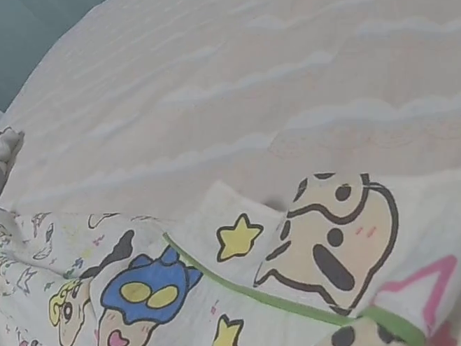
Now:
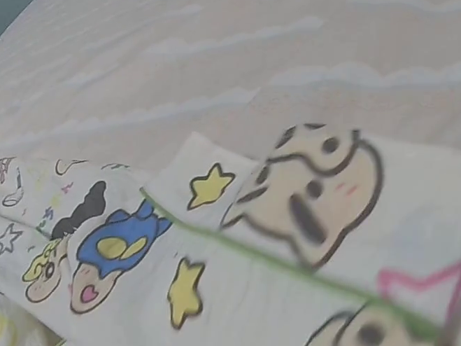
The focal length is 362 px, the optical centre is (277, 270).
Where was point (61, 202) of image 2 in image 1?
[91, 254]
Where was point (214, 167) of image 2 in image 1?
[240, 218]
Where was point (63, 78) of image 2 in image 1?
[87, 128]
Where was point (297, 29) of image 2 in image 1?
[308, 65]
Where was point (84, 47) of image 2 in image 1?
[105, 95]
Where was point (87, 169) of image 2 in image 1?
[117, 222]
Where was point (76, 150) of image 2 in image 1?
[106, 203]
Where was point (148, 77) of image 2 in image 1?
[168, 125]
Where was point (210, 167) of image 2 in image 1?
[237, 217]
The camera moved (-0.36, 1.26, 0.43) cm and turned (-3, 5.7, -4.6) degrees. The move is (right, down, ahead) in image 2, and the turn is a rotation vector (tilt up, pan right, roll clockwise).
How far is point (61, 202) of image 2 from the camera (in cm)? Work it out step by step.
Match in image 1: (91, 254)
Lens distortion: too large to triangulate
Depth ≈ 21.9 cm
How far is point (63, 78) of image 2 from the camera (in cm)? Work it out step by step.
Match in image 1: (87, 128)
Lens distortion: too large to triangulate
Depth ≈ 36.6 cm
